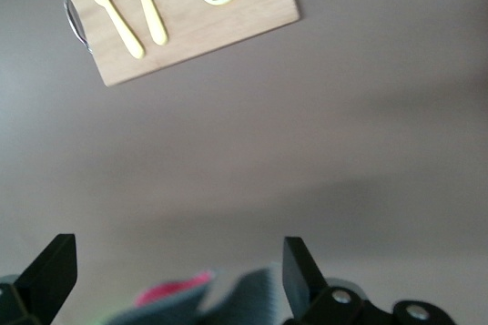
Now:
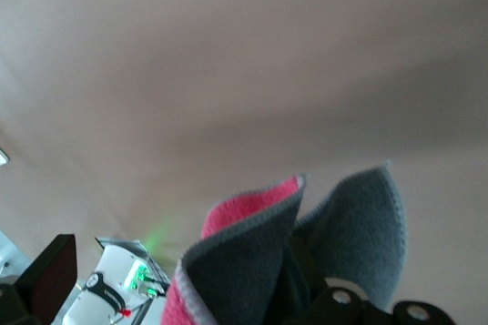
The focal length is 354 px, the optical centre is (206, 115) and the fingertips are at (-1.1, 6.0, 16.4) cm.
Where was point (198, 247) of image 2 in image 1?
[120, 318]
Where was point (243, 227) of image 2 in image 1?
[158, 306]
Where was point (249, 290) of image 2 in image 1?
out of view
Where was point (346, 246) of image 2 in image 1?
out of view
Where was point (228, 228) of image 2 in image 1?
[145, 306]
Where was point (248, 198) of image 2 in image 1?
[169, 284]
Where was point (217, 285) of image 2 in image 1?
out of view
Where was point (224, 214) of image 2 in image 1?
[147, 296]
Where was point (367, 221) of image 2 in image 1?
[249, 309]
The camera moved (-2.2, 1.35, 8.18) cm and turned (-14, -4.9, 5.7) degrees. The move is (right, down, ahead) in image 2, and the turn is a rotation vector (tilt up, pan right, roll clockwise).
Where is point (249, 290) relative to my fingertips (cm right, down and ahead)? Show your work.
Same point in image 1: out of view, so can't triangulate
Depth ≈ 15.6 cm
Right of the camera = (x - centre x) × depth / focal length = (249 - 206) × 15.6 / 354 = 1.9 cm
Down from the camera = (y - centre y) × depth / focal length = (290 - 115) × 15.6 / 354 = 7.7 cm
Offset = (right, down, depth) - fingertips = (1.9, 7.7, 15.6) - (-1.1, 6.0, 16.4) = (3.0, 1.7, -0.8) cm
If I closed now, would that point be between the fingertips? maybe
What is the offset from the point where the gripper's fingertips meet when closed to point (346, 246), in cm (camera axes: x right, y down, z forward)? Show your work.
Same point in image 1: out of view, so can't triangulate
Depth ≈ 18.5 cm
Right of the camera = (x - centre x) × depth / focal length = (346 - 206) × 18.5 / 354 = 7.3 cm
Down from the camera = (y - centre y) × depth / focal length = (246 - 115) × 18.5 / 354 = 6.8 cm
Offset = (right, down, depth) - fingertips = (7.3, 6.8, 18.5) - (-1.1, 6.0, 16.4) = (8.4, 0.8, 2.1) cm
If I closed now, would that point be between the fingertips? no
